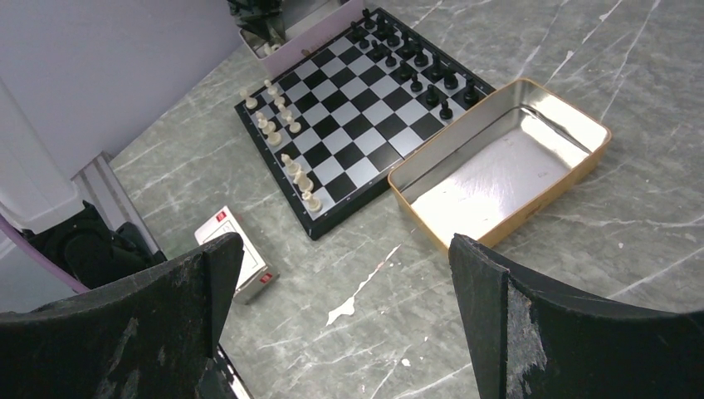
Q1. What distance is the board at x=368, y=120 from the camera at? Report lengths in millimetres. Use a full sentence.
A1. The depth at the board at x=368, y=120 is 466 mm.

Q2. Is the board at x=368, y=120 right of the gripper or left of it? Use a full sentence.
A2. In this image, the board at x=368, y=120 sits on the gripper's right.

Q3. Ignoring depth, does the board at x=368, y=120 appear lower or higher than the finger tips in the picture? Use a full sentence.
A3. The board at x=368, y=120 is higher in the picture.

